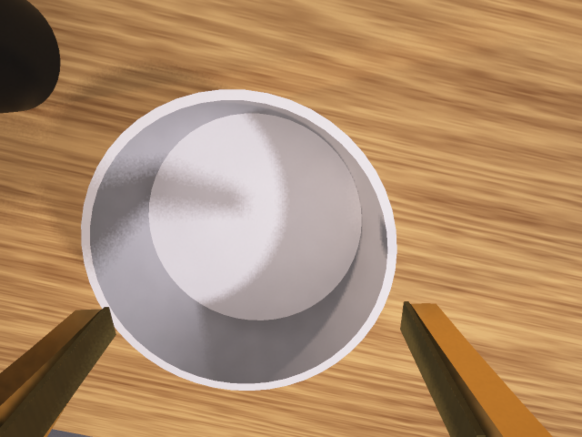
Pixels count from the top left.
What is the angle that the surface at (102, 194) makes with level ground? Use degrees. 89 deg
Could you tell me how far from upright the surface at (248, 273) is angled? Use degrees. 90 deg
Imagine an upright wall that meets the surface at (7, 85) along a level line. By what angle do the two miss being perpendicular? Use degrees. 82 deg
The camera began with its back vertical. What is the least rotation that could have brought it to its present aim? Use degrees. 76 deg
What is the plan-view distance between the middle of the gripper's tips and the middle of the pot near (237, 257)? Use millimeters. 13 mm
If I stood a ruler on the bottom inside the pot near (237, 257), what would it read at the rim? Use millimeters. 44 mm
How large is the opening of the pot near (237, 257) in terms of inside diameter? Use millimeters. 105 mm
